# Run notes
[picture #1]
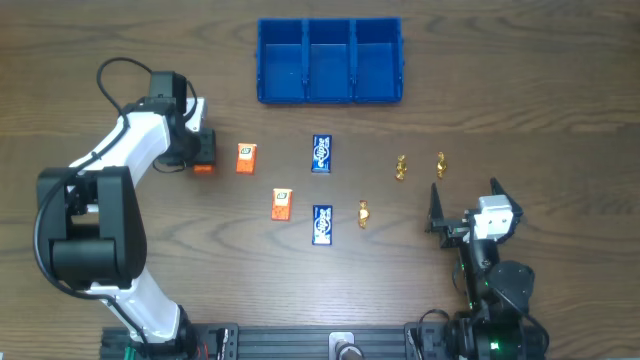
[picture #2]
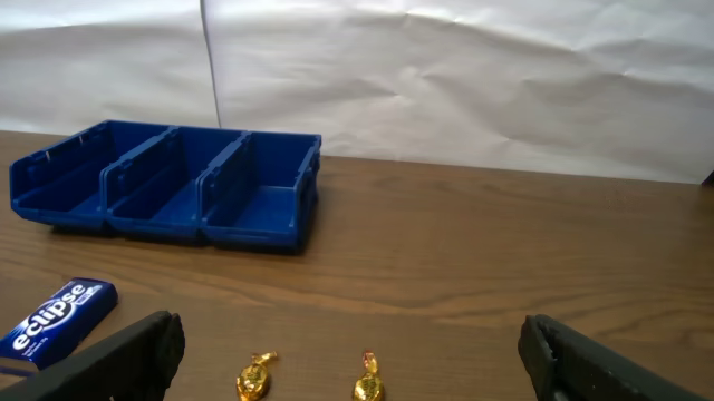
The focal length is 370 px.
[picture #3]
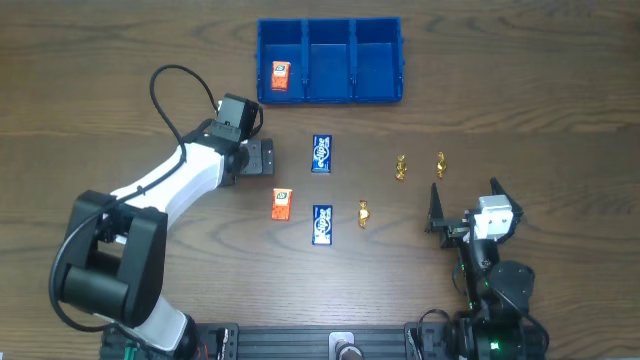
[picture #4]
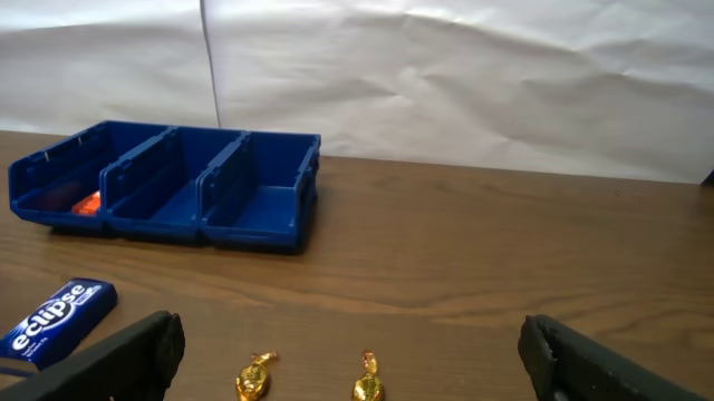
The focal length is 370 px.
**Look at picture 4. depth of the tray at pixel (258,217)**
About 439 mm.

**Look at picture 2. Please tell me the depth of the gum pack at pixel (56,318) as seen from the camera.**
About 269 mm.

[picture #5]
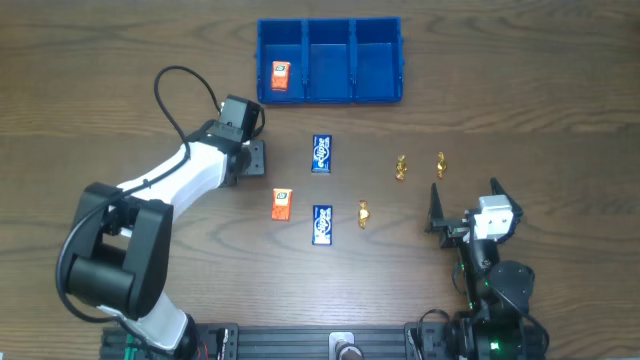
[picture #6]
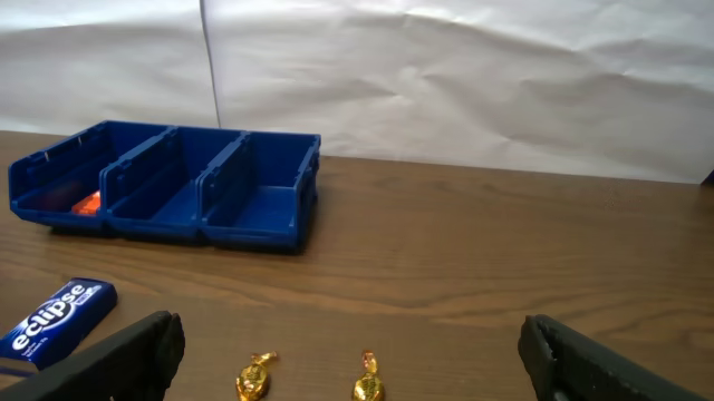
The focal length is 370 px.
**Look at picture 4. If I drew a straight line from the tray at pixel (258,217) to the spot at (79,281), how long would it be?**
About 184 mm.

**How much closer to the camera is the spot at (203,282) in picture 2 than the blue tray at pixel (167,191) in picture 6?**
117 mm.

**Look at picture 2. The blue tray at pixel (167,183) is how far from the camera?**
About 458 mm.

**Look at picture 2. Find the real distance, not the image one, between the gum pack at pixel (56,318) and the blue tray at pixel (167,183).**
About 220 mm.

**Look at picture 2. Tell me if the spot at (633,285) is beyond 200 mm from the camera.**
Yes.

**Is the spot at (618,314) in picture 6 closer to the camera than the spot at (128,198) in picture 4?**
Yes.

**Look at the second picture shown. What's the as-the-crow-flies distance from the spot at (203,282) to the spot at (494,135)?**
About 463 mm.

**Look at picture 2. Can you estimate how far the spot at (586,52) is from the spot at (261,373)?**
About 563 mm.

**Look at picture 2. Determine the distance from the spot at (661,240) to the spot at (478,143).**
About 265 mm.

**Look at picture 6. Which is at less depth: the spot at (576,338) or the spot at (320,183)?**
The spot at (576,338).

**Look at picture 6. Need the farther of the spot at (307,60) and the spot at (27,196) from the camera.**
The spot at (307,60).

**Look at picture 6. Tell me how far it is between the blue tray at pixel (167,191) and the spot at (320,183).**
About 200 mm.

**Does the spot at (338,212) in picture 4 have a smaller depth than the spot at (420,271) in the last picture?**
No.

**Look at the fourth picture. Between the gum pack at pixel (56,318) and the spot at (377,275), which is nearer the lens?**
The gum pack at pixel (56,318).

